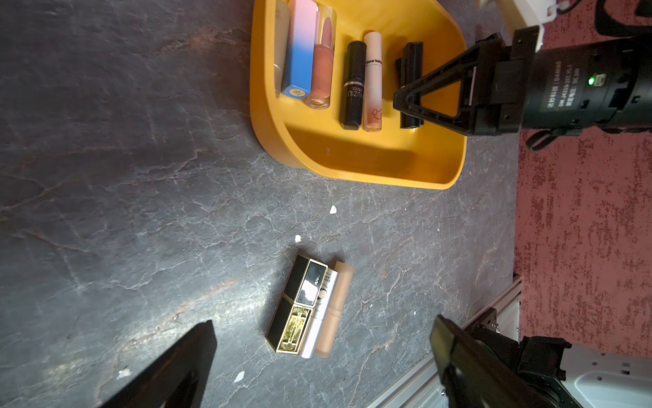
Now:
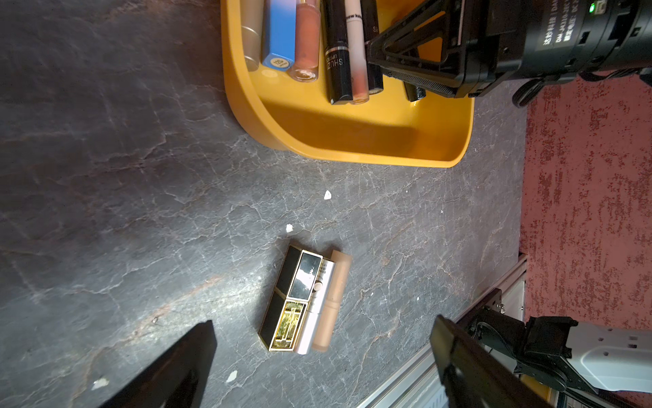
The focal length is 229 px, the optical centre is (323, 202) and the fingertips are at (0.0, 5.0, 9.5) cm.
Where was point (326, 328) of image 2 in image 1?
[329, 335]
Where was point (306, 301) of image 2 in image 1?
[311, 307]
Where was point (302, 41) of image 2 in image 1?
[317, 76]
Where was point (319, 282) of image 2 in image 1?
[324, 290]
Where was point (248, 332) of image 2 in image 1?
[256, 334]
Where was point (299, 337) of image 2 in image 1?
[304, 341]
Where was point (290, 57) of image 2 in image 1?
[306, 88]
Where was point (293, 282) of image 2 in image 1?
[301, 289]
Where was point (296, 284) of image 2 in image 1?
[303, 291]
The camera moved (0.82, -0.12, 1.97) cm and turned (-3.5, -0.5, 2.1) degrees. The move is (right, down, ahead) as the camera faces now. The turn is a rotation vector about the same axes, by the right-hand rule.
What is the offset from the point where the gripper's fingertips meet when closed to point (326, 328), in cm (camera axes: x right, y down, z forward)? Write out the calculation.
Same point in image 1: (329, 335)
Lens distortion: small, but non-square pixels can throw off triangulation
Depth by eye ≈ 20.9 cm
Right of the camera ≈ 0.3 cm
Down from the camera ≈ 10.8 cm
Offset = (right, down, depth) - fingertips = (0.3, 10.8, 20.9) - (0.0, 5.0, 9.5) = (0.3, 5.8, 11.4) cm
Would the fingertips close on that exact spot? no
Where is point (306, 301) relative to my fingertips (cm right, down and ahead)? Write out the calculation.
Same point in image 1: (311, 307)
Lens distortion: small
With the camera's turn undone = (311, 307) rotated by (3.5, 0.5, -2.1) degrees = (317, 291)
Disparity in x = 317 - 306 = 11 px
Pixels from centre = 317 - 323 = -6 px
Depth = (focal length * move right - pixels from centre * move ahead) / disparity = (229 * 0.82 - (-6) * 1.97) / 11 = (187.78 - (-11.82)) / 11 = 199.6 / 11 = 18.1 cm
Right of the camera ≈ -1.4 cm
Down from the camera ≈ 7.3 cm
Offset = (right, down, depth) - fingertips = (-1.4, 7.3, 18.1) - (0.0, 5.0, 9.5) = (-1.4, 2.3, 8.6) cm
Would the fingertips close on that exact spot? no
